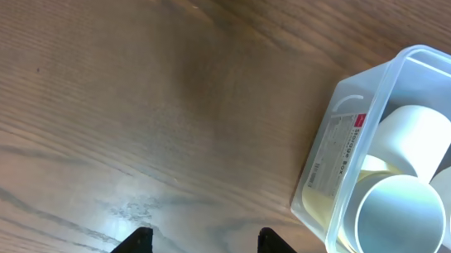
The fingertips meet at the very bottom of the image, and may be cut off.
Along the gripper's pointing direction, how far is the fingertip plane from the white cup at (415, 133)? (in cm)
15.1 cm.

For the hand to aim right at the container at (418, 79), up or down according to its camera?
Up.

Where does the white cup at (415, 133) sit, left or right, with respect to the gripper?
Right.

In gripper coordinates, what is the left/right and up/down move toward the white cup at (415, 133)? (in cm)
Right by 19.4 cm; down by 2.1 cm.

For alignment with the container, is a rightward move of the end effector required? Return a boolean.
True

